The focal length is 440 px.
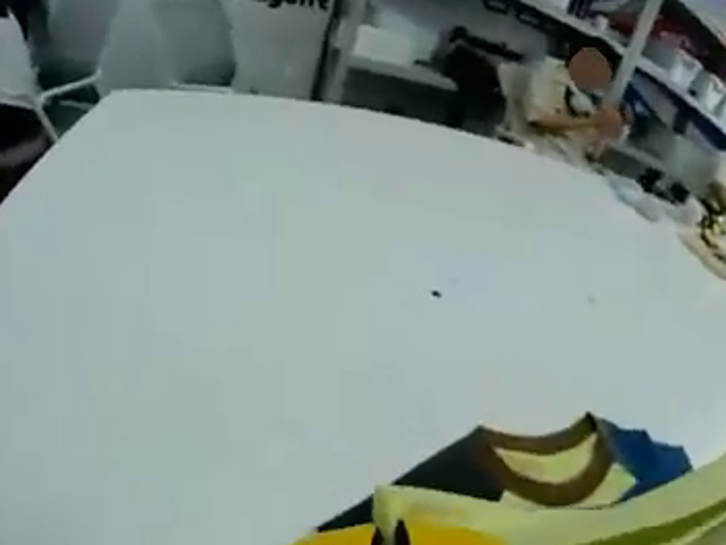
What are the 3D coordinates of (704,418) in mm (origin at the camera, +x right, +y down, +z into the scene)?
(392, 153, 368)

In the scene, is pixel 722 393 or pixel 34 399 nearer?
pixel 34 399

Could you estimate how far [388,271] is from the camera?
428 millimetres

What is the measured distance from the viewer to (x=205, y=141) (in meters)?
0.585

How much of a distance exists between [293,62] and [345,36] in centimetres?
67.5

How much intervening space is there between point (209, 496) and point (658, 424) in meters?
0.406

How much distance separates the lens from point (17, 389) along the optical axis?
0.222m

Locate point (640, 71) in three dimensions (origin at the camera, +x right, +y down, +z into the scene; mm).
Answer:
(1925, -1509, 2425)

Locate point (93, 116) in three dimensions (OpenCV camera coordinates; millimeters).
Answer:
(-452, -277, 607)

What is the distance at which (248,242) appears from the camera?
0.411 metres

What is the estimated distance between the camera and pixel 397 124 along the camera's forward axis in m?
0.859

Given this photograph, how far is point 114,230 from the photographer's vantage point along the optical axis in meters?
0.380

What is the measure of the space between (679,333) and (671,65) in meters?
2.579

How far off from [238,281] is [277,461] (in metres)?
0.170

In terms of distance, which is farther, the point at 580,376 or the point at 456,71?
the point at 456,71

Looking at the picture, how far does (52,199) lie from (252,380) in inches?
13.38

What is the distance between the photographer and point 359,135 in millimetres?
741

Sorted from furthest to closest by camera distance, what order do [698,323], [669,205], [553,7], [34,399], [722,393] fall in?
[553,7]
[669,205]
[698,323]
[722,393]
[34,399]

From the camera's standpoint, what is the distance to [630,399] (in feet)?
1.191

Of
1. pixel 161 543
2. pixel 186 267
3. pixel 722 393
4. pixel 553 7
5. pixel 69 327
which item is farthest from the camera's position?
pixel 553 7

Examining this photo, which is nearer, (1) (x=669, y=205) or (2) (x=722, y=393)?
(2) (x=722, y=393)

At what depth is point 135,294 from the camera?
32.2 cm

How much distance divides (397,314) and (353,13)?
168.5 centimetres
